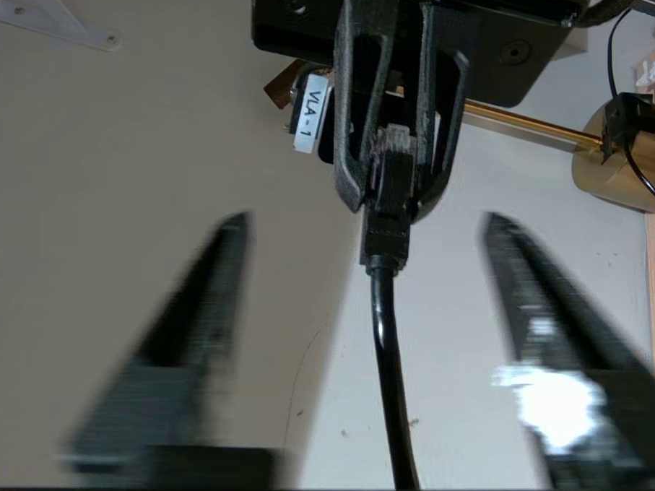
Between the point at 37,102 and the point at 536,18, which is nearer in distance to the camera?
the point at 536,18

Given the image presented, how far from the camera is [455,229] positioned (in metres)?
0.560

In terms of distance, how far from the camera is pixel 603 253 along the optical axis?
58.8cm

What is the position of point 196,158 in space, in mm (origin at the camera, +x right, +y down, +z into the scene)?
(-140, -93, 499)

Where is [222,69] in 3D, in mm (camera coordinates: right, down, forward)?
(-123, -205, 547)

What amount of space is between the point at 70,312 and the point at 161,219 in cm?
11.8

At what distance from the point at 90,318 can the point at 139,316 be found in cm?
4.2

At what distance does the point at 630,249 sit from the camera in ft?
1.968

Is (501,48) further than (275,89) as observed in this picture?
No

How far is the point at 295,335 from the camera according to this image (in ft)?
1.494

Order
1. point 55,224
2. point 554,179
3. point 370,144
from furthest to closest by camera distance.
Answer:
point 554,179
point 55,224
point 370,144

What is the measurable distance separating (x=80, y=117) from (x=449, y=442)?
50.8cm

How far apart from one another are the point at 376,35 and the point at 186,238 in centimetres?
36.4

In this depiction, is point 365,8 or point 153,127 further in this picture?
point 153,127

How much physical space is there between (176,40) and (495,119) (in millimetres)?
389

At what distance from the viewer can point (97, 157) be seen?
478mm

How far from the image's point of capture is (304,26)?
0.577 ft

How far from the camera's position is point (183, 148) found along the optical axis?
50.1 centimetres

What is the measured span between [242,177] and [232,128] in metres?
0.063

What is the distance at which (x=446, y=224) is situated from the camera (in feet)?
1.842

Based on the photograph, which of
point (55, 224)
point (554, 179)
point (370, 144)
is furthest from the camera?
point (554, 179)

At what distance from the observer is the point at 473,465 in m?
0.464

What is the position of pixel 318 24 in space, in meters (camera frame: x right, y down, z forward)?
(-0.003, -0.082, 0.174)
